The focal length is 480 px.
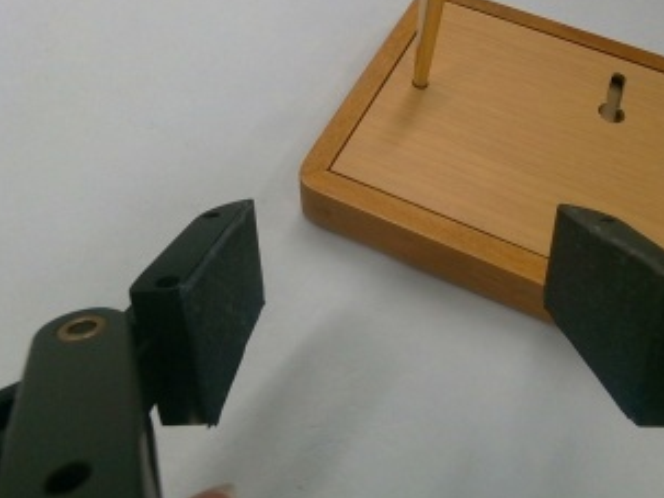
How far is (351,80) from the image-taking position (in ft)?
0.658

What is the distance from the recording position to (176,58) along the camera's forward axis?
206 mm

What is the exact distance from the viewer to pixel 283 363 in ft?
0.455

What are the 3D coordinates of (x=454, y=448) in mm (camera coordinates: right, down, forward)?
(33, 54, 126)

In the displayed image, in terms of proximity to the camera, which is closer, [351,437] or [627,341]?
[627,341]

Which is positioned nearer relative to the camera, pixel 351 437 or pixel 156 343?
pixel 156 343

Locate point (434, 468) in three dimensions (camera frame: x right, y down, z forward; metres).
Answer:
(0.027, 0.058, 0.124)

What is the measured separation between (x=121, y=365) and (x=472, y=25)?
0.179 metres

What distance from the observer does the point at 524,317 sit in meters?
0.145

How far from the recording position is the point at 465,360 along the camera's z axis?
0.138 metres

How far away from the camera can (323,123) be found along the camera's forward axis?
0.188m

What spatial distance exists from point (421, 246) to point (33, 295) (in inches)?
4.65

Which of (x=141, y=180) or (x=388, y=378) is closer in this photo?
(x=388, y=378)

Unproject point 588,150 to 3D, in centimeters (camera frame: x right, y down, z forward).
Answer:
(8.6, -3.3, 15.2)

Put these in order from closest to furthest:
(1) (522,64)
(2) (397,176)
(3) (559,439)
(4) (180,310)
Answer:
(4) (180,310) → (3) (559,439) → (2) (397,176) → (1) (522,64)

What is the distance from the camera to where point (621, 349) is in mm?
78

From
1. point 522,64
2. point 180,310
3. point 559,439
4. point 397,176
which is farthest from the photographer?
point 522,64

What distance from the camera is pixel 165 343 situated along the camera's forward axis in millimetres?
75

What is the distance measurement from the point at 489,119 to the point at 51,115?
0.537 feet

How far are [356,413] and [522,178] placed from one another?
8.8 cm

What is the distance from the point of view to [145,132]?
0.184 metres

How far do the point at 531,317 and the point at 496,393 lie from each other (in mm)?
28

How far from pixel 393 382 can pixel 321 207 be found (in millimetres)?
58
